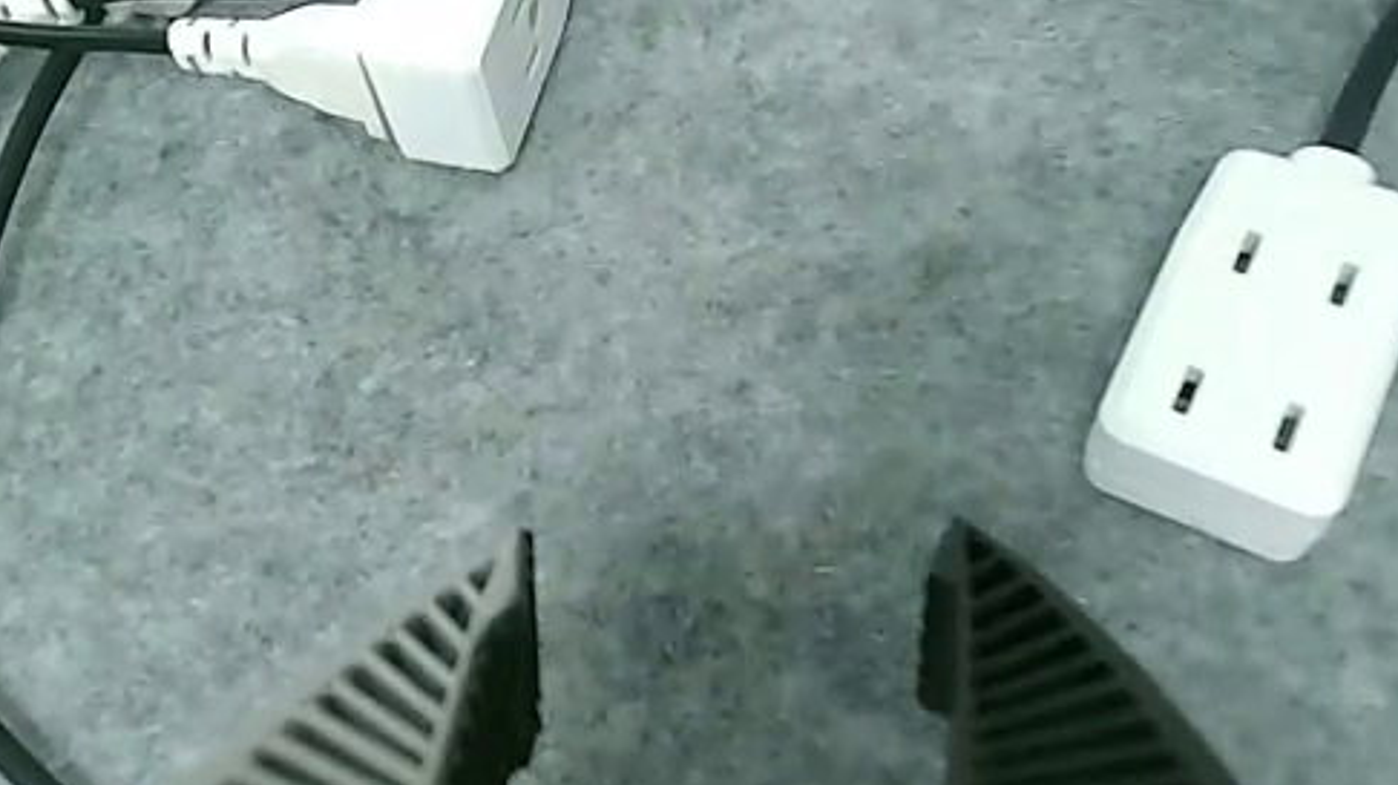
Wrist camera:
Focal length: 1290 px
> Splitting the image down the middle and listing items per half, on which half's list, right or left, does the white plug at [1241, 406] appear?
right
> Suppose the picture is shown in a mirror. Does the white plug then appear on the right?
no
